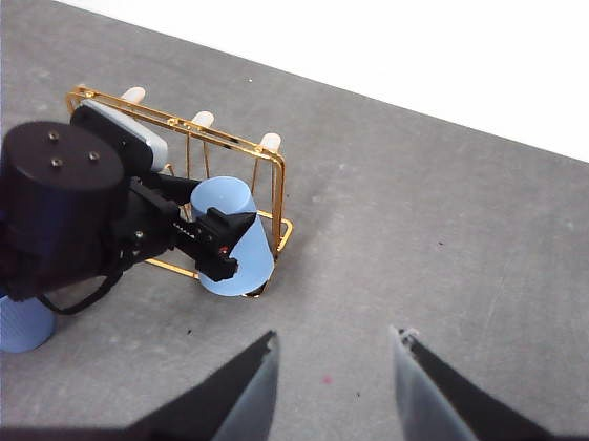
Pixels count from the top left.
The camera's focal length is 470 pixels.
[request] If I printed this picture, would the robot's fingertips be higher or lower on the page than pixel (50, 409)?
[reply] Higher.
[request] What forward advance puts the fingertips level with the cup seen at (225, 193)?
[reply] 31.5 centimeters.
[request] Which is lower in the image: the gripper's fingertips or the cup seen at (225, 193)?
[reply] The gripper's fingertips.
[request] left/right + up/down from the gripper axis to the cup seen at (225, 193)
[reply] Left: 11.0 centimeters and down: 3.8 centimeters.
